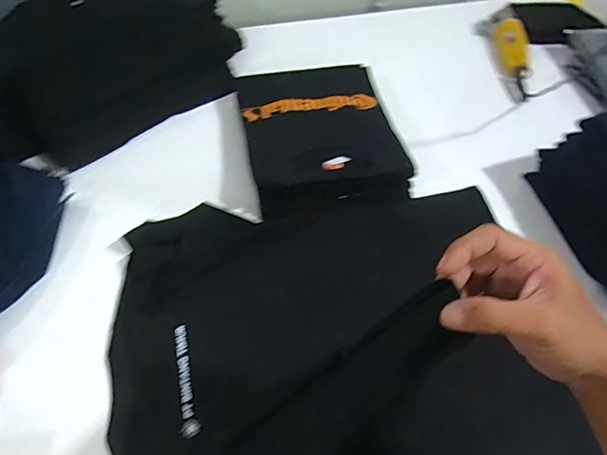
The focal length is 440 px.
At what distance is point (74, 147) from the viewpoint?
890 millimetres

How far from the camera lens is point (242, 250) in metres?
0.764

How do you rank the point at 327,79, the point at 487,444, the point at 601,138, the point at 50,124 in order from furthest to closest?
the point at 327,79, the point at 50,124, the point at 601,138, the point at 487,444

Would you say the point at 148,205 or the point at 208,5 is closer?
the point at 148,205

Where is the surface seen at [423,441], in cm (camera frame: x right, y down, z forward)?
(15.8, 28.3, 58.6)

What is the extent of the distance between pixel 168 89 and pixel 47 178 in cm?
32.8

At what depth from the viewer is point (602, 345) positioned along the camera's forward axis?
300mm

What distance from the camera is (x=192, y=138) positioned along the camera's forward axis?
2.899 feet

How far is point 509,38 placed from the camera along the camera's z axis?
1.101 m

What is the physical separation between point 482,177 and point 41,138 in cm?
87.8

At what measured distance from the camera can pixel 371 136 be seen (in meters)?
0.853

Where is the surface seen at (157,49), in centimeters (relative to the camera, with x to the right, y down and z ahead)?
(-32.9, -40.3, 100.0)

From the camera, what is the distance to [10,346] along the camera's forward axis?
64.5cm

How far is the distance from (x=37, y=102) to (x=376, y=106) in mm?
664

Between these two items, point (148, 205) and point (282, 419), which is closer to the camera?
point (282, 419)

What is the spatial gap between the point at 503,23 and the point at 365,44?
1.242 ft

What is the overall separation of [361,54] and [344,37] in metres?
0.070

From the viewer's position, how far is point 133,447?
574 mm

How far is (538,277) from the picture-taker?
30.8cm

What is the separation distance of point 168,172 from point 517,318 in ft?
2.271

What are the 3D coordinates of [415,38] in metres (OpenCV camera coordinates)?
(0.327, -0.550, 1.292)

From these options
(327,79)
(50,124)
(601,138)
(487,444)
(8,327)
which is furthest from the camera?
(327,79)

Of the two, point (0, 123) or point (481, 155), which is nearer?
point (0, 123)
